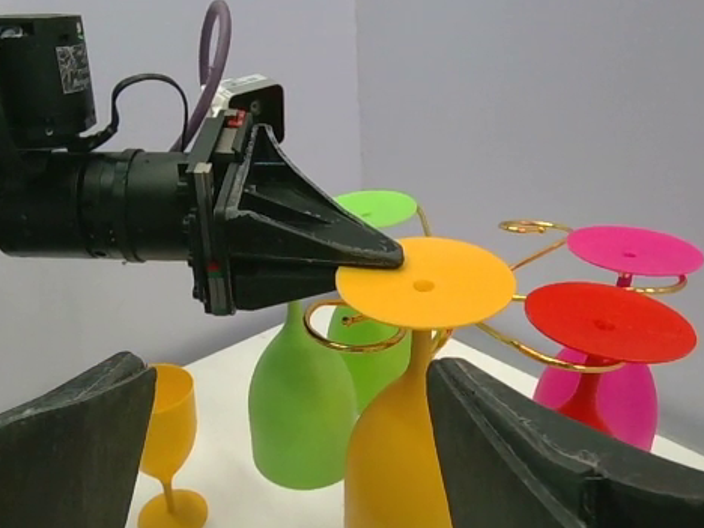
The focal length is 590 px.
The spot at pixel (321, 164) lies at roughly 96.5 cm from the camera.
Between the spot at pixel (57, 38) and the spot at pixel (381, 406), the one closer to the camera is the spot at pixel (57, 38).
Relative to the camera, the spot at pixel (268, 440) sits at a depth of 40.2 cm.
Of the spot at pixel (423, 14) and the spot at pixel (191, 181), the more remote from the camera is the spot at pixel (423, 14).
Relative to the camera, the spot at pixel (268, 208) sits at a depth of 27.8 cm.
